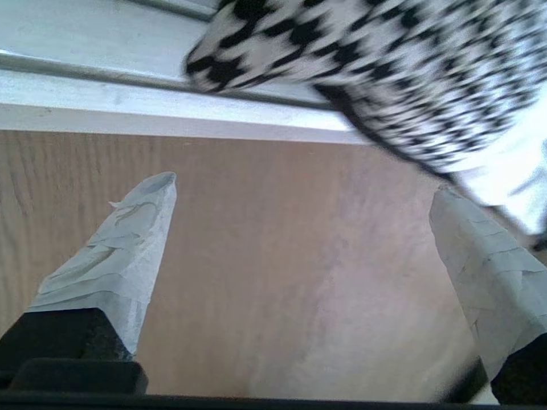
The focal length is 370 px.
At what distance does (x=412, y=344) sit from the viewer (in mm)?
1117

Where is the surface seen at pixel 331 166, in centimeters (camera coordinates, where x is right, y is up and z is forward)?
(7.8, 5.3, 50.8)

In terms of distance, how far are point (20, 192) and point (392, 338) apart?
3.075 ft

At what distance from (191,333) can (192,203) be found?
176mm

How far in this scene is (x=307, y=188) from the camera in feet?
1.614

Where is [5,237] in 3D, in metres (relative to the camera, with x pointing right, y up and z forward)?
(-0.201, -0.024, 0.273)

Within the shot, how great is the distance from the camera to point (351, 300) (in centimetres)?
71.2

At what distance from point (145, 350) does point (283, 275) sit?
20.9cm

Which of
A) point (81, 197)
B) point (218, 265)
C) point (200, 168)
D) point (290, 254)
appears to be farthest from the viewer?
point (290, 254)

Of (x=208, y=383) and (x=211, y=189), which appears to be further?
(x=208, y=383)

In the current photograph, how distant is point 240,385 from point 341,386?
388 mm

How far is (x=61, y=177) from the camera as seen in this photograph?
0.283 metres

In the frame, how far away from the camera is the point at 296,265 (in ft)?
1.781

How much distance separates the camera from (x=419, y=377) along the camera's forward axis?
52.07 inches

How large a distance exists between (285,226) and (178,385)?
0.811 ft

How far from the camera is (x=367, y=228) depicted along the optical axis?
25.23 inches

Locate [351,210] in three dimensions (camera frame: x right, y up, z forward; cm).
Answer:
(12.2, -0.8, 58.6)

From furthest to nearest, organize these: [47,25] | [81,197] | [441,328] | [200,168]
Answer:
1. [441,328]
2. [200,168]
3. [81,197]
4. [47,25]

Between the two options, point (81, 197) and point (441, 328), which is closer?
point (81, 197)

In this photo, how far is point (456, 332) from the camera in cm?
144.3

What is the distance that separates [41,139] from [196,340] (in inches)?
11.76

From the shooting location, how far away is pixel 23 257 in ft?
0.937

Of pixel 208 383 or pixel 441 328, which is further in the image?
pixel 441 328
